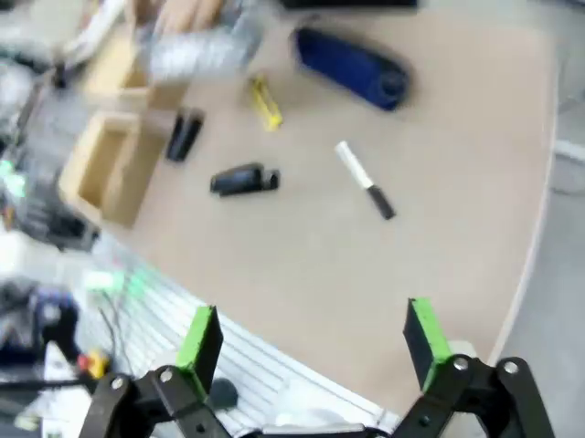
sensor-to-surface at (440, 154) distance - 407 mm
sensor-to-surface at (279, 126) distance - 548 mm
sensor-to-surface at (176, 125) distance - 644 mm
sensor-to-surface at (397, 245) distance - 412 mm
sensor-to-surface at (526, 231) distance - 338 mm
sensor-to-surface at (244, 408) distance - 622 mm
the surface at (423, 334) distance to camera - 108 mm
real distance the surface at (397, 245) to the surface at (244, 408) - 479 mm
